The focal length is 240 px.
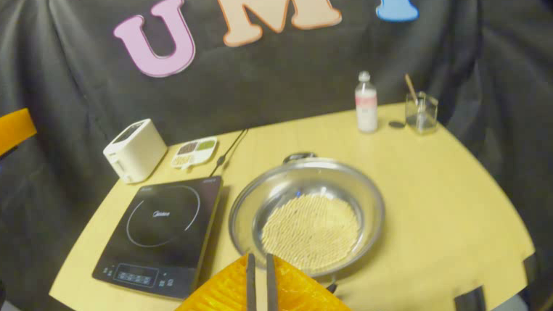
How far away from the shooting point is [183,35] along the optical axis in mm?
592

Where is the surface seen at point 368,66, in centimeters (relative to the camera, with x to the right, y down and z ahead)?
(29.6, -32.1, 64.9)

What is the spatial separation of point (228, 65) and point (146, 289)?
2.327ft

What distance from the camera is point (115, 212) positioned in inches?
24.11

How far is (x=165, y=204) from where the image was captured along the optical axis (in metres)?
0.502

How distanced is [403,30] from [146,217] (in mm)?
936

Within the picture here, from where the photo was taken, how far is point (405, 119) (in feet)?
2.172

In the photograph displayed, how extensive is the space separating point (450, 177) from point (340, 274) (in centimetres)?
35.2

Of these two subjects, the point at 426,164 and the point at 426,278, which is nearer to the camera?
the point at 426,278

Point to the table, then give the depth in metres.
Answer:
(446, 223), 0.332 metres

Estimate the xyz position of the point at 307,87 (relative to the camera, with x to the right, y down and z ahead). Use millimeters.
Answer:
(103, -251, 720)

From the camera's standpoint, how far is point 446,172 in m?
0.438

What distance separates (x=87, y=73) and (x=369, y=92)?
1026 millimetres

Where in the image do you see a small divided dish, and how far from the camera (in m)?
(194, 152), 0.784 m

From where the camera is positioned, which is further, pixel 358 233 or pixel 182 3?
pixel 182 3

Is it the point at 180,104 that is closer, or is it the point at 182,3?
the point at 182,3

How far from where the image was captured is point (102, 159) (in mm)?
864

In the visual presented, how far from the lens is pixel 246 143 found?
77.4 cm

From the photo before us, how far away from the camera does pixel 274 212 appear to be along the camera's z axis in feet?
1.475
